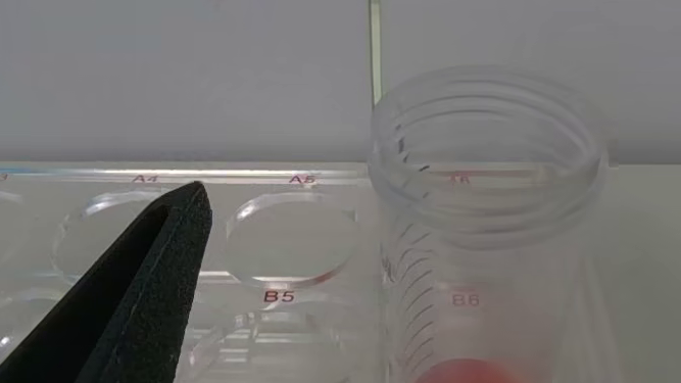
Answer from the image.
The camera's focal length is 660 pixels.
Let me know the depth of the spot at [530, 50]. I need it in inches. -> 10.1 inches.
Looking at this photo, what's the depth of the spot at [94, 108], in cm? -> 28.8 centimetres.
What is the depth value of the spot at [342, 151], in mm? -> 292 millimetres.
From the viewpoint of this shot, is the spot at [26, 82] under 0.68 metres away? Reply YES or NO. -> YES.
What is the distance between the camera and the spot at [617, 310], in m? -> 0.235 metres.
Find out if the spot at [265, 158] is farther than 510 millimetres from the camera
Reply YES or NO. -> NO.
